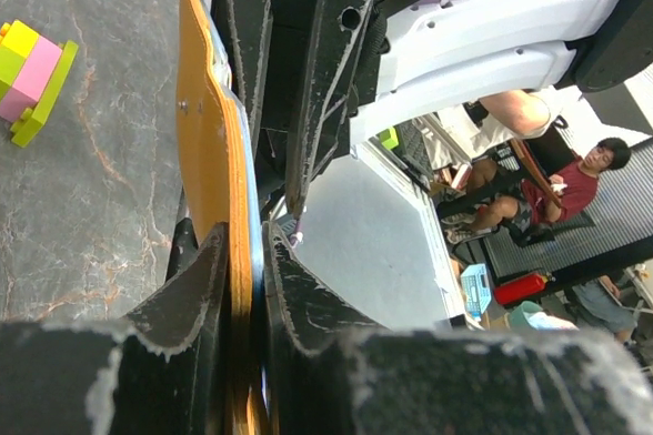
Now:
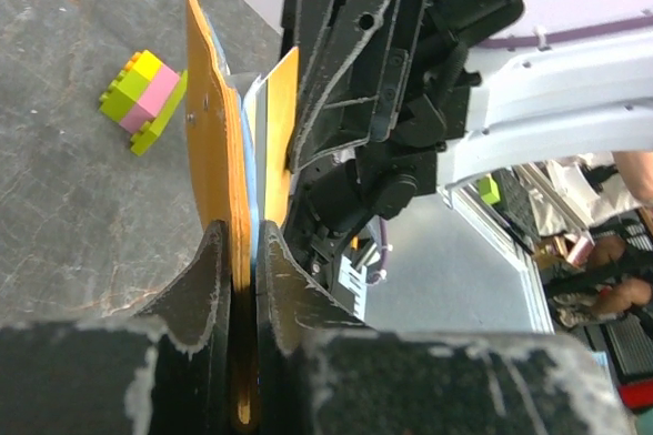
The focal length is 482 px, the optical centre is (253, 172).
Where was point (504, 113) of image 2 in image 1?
[411, 74]
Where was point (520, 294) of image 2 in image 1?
[421, 232]
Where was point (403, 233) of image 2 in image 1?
[314, 190]
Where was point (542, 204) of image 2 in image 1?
[432, 141]
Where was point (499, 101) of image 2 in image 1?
[407, 65]
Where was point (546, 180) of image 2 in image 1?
[436, 119]
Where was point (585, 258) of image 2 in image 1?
[465, 181]
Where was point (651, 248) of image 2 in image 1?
[517, 167]
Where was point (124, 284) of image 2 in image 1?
[24, 302]
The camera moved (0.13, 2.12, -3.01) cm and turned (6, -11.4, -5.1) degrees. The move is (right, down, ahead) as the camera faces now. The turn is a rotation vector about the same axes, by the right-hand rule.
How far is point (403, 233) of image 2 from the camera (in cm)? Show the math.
In image 1: (314, 190)
Lens distortion: small
With the camera's turn undone = (314, 190) rotated by (-6, 11.4, 5.1) degrees = (412, 253)
Shift in y = 253 − 233 = 20 px
Pixels from centre = 253 − 172 = 81 px
Depth = (focal length × move down − pixels from centre × move ahead) ÷ shift = (482 × 2.12 − 81 × (-3.01)) ÷ 20 = (1021.84 − (-243.81)) ÷ 20 = 1265.65 ÷ 20 = 63.3 cm
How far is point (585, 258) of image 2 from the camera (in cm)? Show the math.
In image 1: (465, 181)
Lens distortion: small
With the camera's turn undone = (465, 181) rotated by (-6, 11.4, 5.1) degrees = (591, 262)
Shift in x = 591 − 585 = 6 px, too small to triangulate
Depth ≈ 313.4 cm
